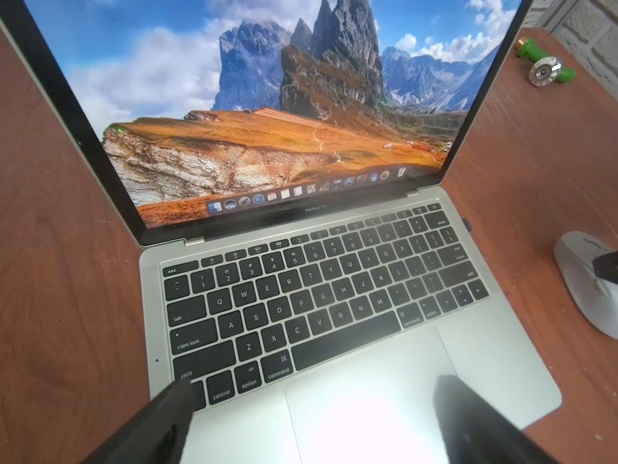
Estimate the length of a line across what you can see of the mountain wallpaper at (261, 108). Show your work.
Real size ≈ 27.7 cm
Edges: (102, 140), (492, 63)
Size in pixels = √((492 − 102)² + (140 − 63)²) = 398 px
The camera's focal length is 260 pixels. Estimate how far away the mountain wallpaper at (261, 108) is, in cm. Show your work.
Distance = focal length × real size / size in pixels = 260 × 27.7 / 398 = 18.1 cm
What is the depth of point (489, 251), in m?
0.280
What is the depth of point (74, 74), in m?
0.126
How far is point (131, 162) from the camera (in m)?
0.163
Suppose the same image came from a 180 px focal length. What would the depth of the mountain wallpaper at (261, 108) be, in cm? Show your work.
Distance = focal length × real size / size in pixels = 180 × 27.7 / 398 = 12.5 cm
